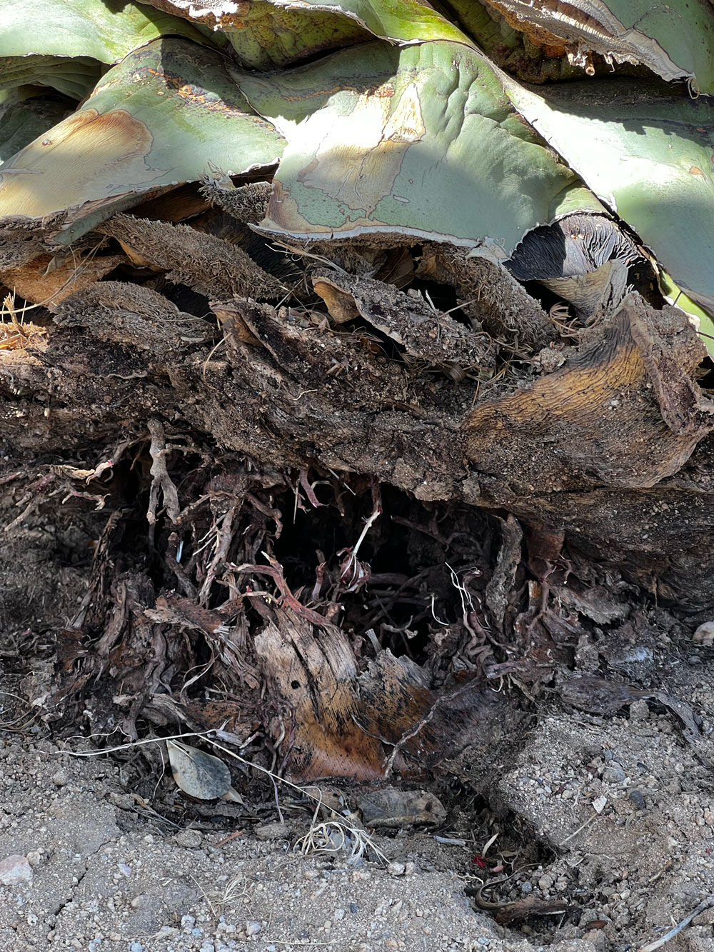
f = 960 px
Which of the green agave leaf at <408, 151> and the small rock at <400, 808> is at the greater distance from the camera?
small rock
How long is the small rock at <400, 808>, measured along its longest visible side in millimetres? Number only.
59
